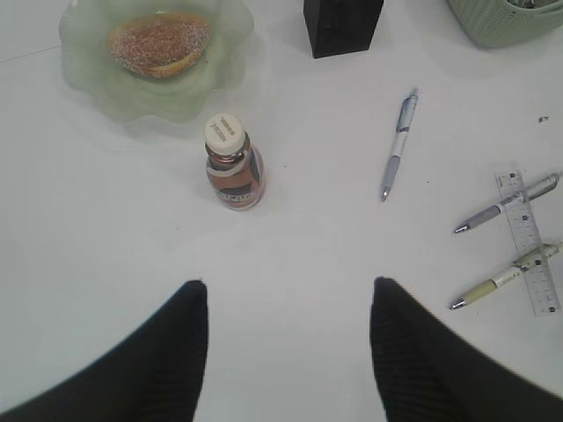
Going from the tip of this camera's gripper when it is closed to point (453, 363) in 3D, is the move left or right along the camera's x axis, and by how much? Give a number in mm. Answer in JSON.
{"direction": "right", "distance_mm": 28}

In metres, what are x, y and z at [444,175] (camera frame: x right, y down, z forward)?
(0.190, -0.024, 0.506)

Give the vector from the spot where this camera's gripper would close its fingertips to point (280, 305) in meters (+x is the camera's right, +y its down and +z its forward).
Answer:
(-0.004, 0.086, 0.347)

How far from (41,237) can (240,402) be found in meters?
0.281

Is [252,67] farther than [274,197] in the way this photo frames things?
Yes

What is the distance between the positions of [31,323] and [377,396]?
1.214ft

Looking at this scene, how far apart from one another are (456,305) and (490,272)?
0.184 ft

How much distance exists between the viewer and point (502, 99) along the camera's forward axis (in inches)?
20.93

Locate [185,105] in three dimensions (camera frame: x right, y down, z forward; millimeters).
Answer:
(-117, -109, 524)

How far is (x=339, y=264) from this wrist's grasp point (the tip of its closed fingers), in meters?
0.366

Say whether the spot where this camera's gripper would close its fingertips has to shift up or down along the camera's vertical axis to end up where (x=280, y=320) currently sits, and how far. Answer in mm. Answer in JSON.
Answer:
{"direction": "down", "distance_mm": 101}

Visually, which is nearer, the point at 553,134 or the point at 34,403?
the point at 34,403

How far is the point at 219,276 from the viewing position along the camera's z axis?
0.475m

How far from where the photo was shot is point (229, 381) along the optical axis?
44.8cm

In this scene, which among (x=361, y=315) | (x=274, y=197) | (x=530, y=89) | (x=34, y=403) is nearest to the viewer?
(x=34, y=403)

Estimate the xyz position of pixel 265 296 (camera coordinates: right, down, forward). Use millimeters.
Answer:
(-18, 109, 470)

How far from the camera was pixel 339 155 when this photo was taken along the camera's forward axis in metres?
0.513

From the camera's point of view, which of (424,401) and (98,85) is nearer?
(424,401)

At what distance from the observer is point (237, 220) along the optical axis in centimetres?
49.1

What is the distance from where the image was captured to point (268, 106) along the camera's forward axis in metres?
0.530

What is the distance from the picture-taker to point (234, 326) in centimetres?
46.2

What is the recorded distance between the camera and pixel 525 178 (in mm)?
506

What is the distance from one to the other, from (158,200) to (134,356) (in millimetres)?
433

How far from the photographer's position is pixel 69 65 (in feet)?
1.583

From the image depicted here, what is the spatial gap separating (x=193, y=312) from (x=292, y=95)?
18.06 inches

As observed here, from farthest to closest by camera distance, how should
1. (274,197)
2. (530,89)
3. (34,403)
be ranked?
(530,89)
(274,197)
(34,403)

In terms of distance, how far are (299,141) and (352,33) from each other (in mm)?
139
